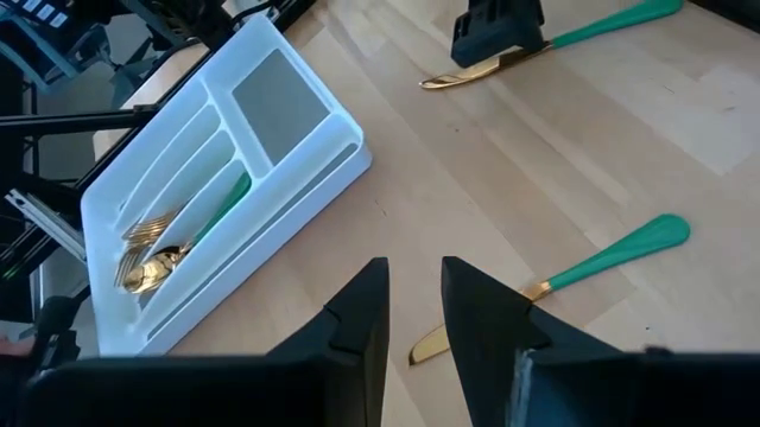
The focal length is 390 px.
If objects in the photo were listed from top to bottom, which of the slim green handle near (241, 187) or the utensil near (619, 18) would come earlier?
the utensil

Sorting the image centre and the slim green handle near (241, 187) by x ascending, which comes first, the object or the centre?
the object

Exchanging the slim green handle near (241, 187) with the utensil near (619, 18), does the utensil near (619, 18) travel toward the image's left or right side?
left

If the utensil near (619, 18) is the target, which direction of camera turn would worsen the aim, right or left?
left

